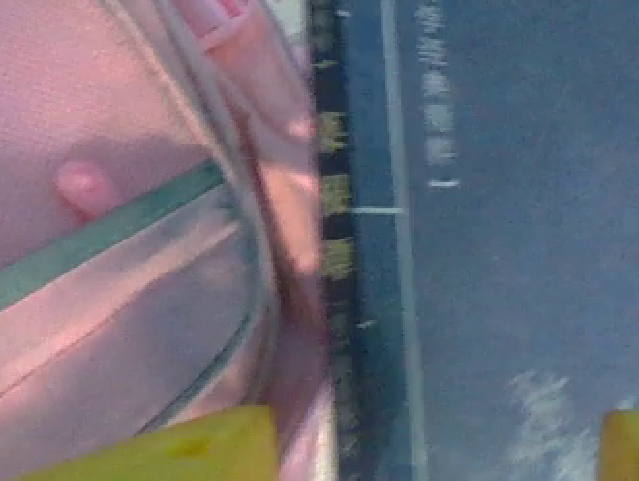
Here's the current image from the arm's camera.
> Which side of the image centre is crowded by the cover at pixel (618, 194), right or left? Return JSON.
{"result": "right"}
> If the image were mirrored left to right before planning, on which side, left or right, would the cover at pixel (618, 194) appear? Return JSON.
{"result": "left"}
